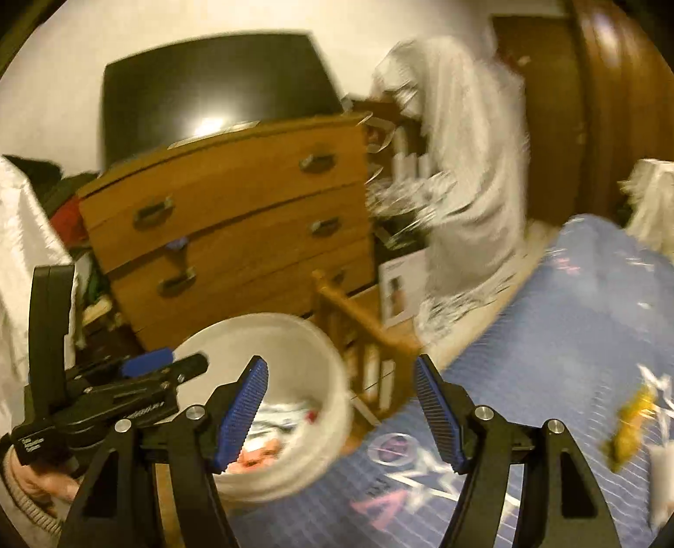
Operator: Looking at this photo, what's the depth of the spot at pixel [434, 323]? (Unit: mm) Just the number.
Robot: 1053
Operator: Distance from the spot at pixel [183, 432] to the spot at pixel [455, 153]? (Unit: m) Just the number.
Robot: 1.286
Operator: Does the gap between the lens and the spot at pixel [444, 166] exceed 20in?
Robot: yes
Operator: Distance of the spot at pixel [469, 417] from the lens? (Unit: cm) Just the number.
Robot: 6.9
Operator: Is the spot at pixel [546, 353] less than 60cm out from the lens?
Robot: yes
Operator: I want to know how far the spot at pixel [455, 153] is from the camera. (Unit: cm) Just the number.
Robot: 104.3
